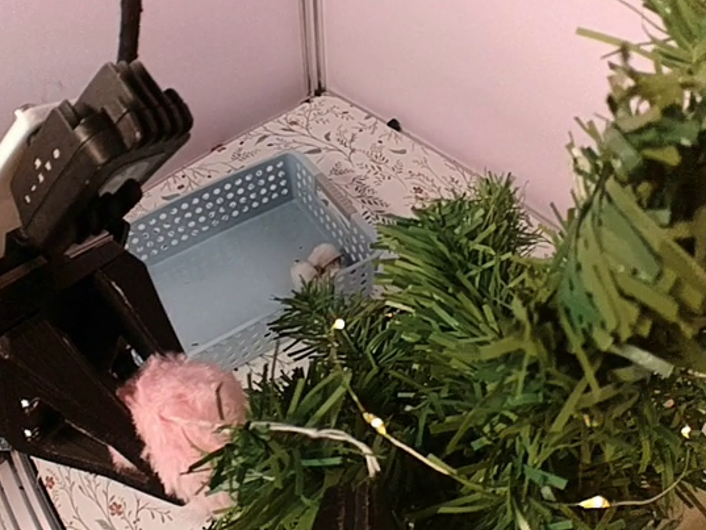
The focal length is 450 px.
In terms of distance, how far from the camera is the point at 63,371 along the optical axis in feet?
0.378

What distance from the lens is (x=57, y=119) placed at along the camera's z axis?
0.276 ft

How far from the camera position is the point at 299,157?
0.558 m

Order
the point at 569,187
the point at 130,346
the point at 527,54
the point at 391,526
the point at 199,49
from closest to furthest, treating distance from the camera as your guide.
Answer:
the point at 391,526
the point at 130,346
the point at 527,54
the point at 569,187
the point at 199,49

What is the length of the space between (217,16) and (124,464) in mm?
678

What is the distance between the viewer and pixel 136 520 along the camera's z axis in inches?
14.20

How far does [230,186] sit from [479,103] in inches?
14.39

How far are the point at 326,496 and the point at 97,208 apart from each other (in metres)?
0.094

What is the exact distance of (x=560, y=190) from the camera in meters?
0.574

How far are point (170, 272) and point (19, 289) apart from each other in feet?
1.451

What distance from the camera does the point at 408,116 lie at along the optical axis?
0.723 metres

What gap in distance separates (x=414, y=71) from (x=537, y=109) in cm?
21.3

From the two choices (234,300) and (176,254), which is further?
(176,254)

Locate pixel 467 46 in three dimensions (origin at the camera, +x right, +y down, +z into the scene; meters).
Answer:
(0.158, -0.301, 0.554)

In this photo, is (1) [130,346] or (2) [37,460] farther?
(2) [37,460]

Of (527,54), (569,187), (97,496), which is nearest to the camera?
(97,496)

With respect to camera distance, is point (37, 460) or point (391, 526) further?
point (37, 460)

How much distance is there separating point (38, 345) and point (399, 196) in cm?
55.5

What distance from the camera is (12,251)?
127 mm

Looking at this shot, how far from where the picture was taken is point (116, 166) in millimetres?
93

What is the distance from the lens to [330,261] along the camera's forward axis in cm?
51.2

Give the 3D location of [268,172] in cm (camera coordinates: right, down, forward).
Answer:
(-11.0, -12.0, 57.1)

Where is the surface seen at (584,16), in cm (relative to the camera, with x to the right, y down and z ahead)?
(26.1, -28.1, 40.6)
